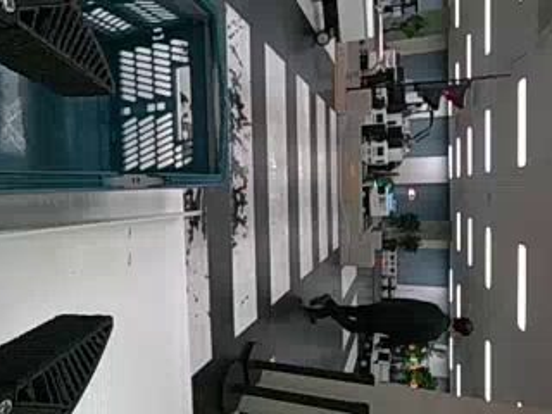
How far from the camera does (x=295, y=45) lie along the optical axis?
4.005 m

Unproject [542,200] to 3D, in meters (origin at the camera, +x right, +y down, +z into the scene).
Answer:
(3.312, -0.076, 4.811)

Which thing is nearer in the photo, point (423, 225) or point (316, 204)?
point (316, 204)

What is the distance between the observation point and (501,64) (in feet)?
21.728

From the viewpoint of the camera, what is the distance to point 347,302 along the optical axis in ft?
24.421

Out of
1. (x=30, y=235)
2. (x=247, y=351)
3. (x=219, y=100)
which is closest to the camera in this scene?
(x=30, y=235)

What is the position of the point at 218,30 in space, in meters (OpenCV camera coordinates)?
(-0.068, -0.209, 0.435)

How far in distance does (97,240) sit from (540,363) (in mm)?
5961

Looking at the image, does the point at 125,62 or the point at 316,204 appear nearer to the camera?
the point at 125,62

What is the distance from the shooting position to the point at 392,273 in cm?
1428.1

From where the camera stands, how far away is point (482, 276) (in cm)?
843.6

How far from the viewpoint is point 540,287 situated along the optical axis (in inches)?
191.57

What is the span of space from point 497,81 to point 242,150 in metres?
6.215

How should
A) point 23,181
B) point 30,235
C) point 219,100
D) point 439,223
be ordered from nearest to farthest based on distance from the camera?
1. point 23,181
2. point 30,235
3. point 219,100
4. point 439,223

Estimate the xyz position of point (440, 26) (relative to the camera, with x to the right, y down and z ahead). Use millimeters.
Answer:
(5701, -6275, 13197)

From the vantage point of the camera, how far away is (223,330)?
2391 millimetres

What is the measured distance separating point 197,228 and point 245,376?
1.273m

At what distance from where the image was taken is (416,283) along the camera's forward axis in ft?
45.882

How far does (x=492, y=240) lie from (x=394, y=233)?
6.769 m

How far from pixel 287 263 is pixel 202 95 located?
10.962 feet

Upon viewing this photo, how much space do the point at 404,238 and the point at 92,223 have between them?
14.595 meters

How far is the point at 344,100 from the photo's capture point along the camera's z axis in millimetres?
6294

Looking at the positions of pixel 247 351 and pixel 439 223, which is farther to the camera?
pixel 439 223
